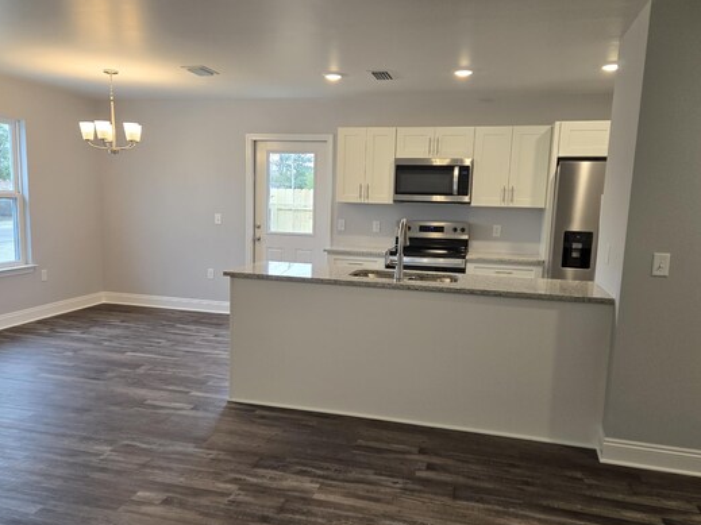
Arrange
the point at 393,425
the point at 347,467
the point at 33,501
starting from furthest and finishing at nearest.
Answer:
1. the point at 393,425
2. the point at 347,467
3. the point at 33,501

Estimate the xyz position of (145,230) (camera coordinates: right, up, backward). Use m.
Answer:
(-2.47, 0.39, -6.43)

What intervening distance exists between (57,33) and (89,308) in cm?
362

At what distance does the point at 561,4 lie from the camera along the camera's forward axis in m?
2.79

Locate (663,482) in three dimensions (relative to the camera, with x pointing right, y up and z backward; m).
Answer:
(1.59, -1.12, -2.69)

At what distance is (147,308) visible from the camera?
6.40 meters

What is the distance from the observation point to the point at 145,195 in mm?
6375

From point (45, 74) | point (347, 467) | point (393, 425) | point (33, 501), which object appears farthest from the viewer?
point (45, 74)

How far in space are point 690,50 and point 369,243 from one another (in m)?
3.56

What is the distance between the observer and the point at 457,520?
7.50 feet

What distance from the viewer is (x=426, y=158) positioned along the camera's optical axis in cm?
515

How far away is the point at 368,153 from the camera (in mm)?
5336

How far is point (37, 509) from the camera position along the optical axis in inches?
88.9

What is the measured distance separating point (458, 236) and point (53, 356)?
382 cm

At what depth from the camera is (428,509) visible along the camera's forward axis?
7.76ft

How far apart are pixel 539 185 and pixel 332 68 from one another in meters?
2.17

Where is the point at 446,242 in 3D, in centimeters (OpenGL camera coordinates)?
(95, 20, -535)

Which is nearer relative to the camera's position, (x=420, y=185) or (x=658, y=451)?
(x=658, y=451)

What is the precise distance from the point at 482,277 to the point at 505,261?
59.3 inches

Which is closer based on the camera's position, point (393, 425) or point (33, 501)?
point (33, 501)

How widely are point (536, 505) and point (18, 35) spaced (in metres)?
4.26

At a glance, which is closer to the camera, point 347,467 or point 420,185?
point 347,467

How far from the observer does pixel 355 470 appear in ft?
8.88
